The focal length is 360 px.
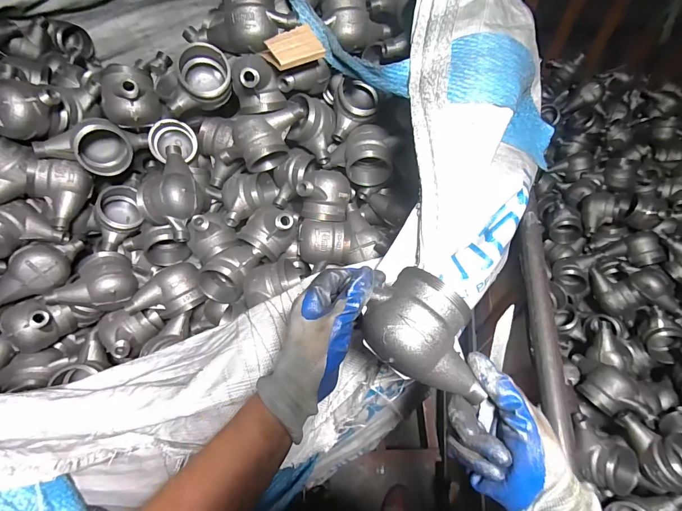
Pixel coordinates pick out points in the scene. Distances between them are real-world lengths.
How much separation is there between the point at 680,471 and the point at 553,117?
39.95 inches

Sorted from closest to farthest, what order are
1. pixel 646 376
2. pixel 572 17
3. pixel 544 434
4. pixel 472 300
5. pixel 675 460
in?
pixel 544 434 → pixel 472 300 → pixel 675 460 → pixel 646 376 → pixel 572 17

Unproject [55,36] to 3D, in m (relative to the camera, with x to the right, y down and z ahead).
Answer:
(-0.675, -0.518, 0.852)

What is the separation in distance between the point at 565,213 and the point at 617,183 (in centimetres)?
18.0

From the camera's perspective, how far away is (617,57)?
118.1cm

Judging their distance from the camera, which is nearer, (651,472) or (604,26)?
(651,472)

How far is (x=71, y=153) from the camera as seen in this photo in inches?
22.84

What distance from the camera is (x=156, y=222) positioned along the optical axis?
1.995ft

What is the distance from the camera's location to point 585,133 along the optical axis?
1164 millimetres

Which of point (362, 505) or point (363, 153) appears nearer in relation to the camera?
point (363, 153)

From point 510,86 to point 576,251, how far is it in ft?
2.518

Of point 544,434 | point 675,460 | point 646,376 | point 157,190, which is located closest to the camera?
point 544,434

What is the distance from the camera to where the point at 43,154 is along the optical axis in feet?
1.836

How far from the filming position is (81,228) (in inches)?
25.64

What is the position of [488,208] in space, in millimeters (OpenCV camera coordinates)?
(192, -61, 470)

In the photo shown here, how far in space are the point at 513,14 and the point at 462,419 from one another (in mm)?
503

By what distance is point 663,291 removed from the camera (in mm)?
847

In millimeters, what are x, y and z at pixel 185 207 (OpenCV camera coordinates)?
(-254, -78, 589)

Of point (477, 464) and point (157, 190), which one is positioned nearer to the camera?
point (477, 464)

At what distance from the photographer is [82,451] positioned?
44.1cm

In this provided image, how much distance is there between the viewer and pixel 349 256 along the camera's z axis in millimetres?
617

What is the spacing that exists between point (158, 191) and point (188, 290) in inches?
6.70

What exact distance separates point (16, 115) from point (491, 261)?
689 millimetres
